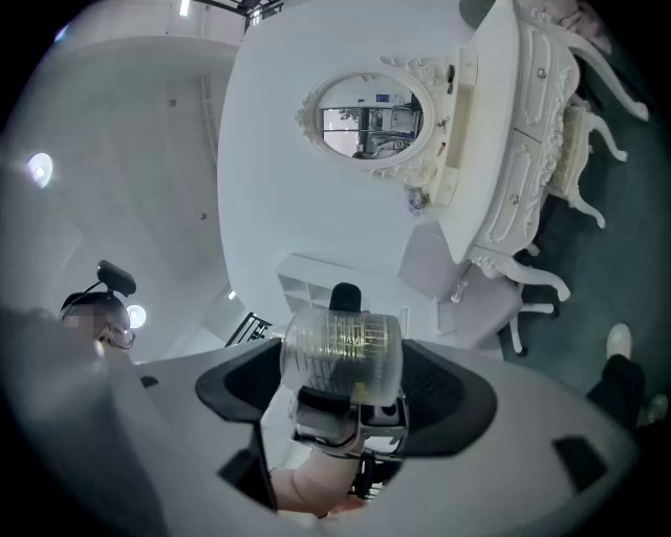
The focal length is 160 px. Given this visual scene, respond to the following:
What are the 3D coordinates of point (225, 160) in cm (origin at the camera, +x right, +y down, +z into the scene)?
(-94.5, -88.5, 103.0)

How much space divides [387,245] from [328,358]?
3.455 ft

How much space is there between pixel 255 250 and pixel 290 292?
26.06 inches

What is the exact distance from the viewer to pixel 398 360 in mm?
88

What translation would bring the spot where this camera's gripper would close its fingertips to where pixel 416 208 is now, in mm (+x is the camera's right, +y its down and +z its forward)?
(418, -352, 642)

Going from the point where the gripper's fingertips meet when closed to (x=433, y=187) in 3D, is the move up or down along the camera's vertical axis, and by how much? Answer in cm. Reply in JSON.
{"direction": "up", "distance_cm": 43.3}

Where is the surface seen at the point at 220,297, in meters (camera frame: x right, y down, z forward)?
(-3.002, 0.817, 3.489)

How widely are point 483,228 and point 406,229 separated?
54.6 cm

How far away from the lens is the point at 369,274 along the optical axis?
1294mm

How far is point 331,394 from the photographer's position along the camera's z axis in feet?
0.290

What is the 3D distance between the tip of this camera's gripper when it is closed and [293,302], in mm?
1603

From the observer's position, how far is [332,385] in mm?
91

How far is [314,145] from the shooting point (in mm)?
753

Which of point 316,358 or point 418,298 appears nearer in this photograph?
point 316,358

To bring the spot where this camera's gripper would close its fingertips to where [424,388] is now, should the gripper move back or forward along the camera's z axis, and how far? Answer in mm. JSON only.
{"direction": "back", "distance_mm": 34}

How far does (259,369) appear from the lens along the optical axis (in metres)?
0.075

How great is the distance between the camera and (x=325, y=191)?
0.961 m

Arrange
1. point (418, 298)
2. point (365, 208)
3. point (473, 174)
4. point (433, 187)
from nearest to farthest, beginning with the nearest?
1. point (473, 174)
2. point (433, 187)
3. point (365, 208)
4. point (418, 298)

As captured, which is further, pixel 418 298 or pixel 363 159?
pixel 418 298

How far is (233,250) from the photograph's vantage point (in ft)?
5.977

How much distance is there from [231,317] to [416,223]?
14.271 ft

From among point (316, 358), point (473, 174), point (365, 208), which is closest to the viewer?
point (316, 358)

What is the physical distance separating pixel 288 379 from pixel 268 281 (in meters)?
2.045

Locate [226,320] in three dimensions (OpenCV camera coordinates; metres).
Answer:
(-2.794, 1.387, 3.409)

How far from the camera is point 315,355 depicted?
90 mm

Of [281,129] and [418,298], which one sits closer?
[281,129]

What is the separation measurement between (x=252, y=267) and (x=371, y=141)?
1.883 meters
